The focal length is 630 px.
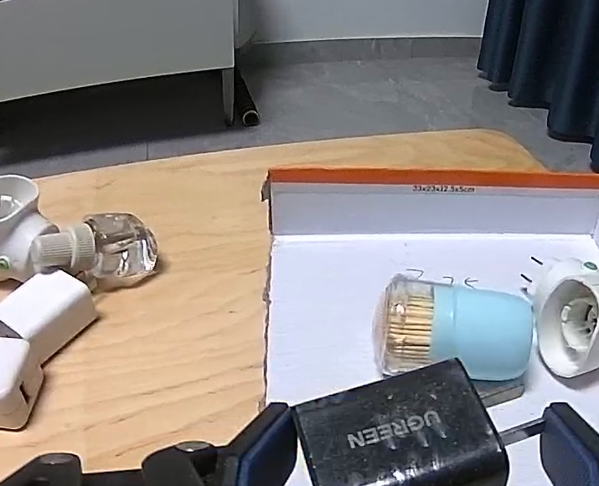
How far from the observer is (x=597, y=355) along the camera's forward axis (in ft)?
0.856

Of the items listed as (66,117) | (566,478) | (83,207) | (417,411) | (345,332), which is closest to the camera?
(566,478)

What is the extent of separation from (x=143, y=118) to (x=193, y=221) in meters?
1.062

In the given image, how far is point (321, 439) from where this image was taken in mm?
133

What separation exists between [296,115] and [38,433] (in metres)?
1.185

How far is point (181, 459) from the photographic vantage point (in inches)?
3.88

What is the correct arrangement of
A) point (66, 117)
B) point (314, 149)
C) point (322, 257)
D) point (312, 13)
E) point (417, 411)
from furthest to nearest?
point (312, 13) > point (66, 117) > point (314, 149) > point (322, 257) > point (417, 411)

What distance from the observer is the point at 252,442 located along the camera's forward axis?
120mm

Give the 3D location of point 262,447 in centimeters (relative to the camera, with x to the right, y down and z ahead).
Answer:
(-0.8, 4.0, 12.1)

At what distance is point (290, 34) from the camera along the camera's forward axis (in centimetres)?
160.3

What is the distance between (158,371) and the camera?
299 mm

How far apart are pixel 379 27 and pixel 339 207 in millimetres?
1392

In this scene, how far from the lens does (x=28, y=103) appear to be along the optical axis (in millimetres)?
1482

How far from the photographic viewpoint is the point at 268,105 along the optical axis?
56.46 inches

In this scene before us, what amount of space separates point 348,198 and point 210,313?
0.105 metres

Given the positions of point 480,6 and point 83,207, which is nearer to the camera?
point 83,207

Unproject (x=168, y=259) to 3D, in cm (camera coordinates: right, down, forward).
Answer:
(-7.9, 0.9, 37.2)

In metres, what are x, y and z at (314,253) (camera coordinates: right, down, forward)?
(0.009, 0.006, 0.369)

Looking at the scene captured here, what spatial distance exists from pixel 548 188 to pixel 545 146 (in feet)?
3.346

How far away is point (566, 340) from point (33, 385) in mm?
261

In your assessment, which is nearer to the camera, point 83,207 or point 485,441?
point 485,441

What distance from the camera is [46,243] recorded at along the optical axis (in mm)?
321

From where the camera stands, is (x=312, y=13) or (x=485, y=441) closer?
(x=485, y=441)
